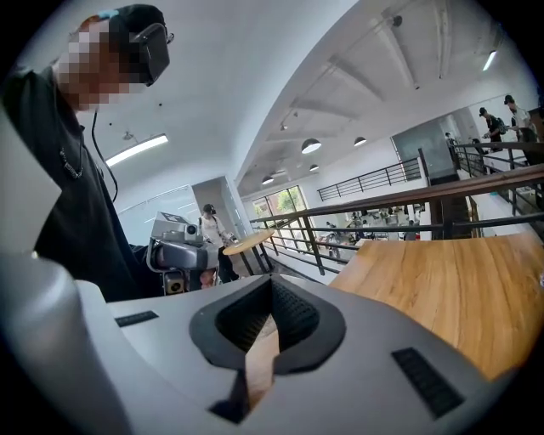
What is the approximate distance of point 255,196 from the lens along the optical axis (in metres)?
6.24

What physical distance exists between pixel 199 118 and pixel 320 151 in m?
5.16

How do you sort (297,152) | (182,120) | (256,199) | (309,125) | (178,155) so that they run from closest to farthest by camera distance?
(182,120) → (178,155) → (309,125) → (297,152) → (256,199)

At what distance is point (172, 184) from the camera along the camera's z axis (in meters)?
2.32

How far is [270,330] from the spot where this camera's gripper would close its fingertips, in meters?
1.37

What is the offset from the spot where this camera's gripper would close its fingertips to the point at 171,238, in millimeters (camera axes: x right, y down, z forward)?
(-175, -12, 90)

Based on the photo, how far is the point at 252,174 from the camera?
5.54m

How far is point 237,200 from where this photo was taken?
2.92 m

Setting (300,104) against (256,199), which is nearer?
(300,104)

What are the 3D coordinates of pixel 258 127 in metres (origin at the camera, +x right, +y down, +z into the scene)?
(-0.154, -1.018, 1.327)

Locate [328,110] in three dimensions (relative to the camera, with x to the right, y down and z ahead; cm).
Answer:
(165.7, -310.6, 299.6)

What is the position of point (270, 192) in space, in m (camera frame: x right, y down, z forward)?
(-0.073, -1.181, 6.521)

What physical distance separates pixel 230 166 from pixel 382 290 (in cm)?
319.3

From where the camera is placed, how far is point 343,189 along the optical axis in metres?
5.96

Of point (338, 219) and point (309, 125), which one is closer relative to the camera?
point (309, 125)

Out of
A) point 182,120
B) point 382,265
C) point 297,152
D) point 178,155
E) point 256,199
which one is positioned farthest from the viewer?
point 256,199

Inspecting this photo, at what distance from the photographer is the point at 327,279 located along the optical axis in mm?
1318

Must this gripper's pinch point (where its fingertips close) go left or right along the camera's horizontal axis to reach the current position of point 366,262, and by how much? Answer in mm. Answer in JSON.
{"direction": "right", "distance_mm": 437}

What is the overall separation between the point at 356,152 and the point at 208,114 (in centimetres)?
568.3

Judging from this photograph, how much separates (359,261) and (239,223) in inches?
114.24

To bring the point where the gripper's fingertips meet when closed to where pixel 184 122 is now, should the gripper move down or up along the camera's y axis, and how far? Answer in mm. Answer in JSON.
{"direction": "up", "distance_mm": 1873}

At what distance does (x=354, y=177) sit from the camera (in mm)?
5227

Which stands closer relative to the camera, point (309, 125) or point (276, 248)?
point (276, 248)

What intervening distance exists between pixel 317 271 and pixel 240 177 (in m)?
2.49

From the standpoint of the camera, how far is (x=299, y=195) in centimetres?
744.1

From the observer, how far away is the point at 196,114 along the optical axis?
1.88 meters

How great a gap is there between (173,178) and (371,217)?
865.6 centimetres
